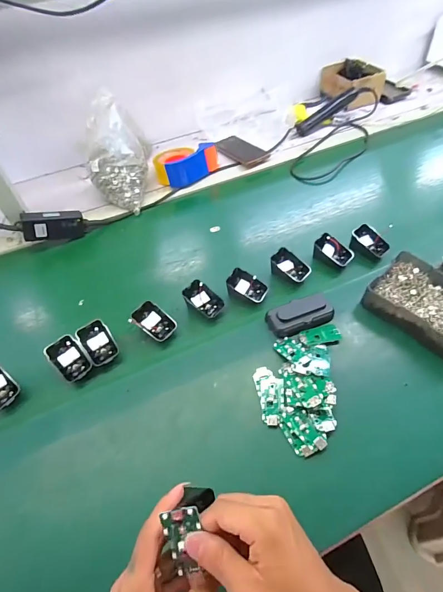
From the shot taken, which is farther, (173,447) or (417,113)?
(417,113)

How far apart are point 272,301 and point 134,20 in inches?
33.76

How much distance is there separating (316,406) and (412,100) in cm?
107.0

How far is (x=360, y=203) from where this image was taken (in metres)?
0.75

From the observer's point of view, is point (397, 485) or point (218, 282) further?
point (218, 282)

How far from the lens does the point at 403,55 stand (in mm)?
1133

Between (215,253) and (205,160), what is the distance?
0.930ft

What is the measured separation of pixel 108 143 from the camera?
650 millimetres

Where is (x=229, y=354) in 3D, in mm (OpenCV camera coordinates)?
(12, 91, 524)

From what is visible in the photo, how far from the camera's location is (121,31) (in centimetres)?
88.3

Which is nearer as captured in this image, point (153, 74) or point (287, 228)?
point (287, 228)

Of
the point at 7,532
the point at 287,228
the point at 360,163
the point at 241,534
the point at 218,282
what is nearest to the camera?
the point at 241,534

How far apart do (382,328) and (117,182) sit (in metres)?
0.61

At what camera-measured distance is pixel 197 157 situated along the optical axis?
806 millimetres

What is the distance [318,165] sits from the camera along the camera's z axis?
856 millimetres

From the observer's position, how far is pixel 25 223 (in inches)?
25.79

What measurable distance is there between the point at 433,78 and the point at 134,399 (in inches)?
54.44

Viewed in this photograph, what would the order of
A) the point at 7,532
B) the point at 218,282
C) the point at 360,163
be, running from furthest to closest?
the point at 360,163
the point at 218,282
the point at 7,532

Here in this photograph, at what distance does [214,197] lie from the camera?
0.85 meters

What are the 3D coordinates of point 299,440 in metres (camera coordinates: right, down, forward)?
(0.100, 0.186, 0.433)

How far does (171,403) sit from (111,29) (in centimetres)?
95.4

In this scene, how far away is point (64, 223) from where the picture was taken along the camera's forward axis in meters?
0.69

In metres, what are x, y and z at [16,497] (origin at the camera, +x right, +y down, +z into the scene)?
(-0.263, 0.258, 0.429)
